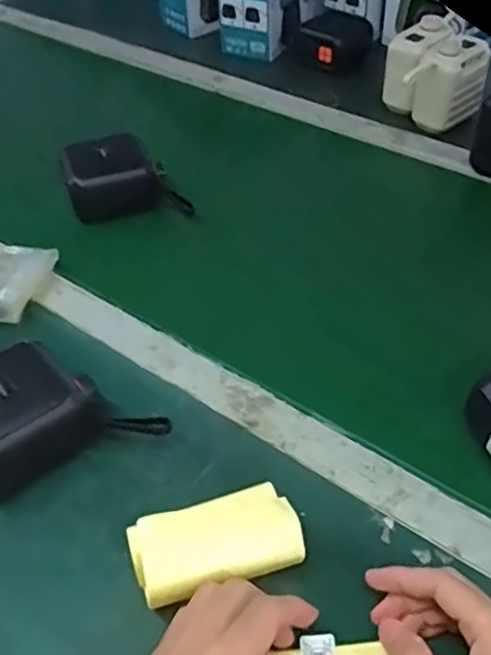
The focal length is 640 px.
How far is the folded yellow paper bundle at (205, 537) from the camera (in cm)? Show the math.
Opposite edges: (133, 568), (298, 517)
Real size: about 10.8 cm
Apparent size = sqrt((298 - 133)^2 + (568 - 517)^2) = 173 px
Distance from the camera = focal length * real size / apparent size = 640 * 10.8 / 173 = 40.0 cm
